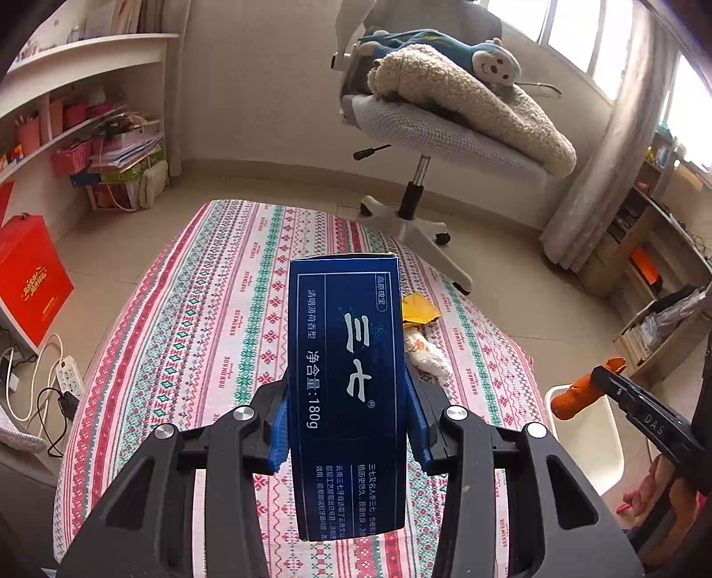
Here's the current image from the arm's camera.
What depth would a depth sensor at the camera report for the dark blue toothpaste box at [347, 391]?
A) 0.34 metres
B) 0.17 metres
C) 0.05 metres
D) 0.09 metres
D
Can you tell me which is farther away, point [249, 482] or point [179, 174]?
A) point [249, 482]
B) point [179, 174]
B
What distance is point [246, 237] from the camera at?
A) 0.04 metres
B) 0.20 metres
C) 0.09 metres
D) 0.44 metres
D
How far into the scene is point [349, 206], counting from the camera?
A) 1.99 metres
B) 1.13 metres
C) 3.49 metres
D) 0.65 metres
B
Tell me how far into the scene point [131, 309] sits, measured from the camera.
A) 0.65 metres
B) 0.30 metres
B
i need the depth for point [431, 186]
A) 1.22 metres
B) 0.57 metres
A
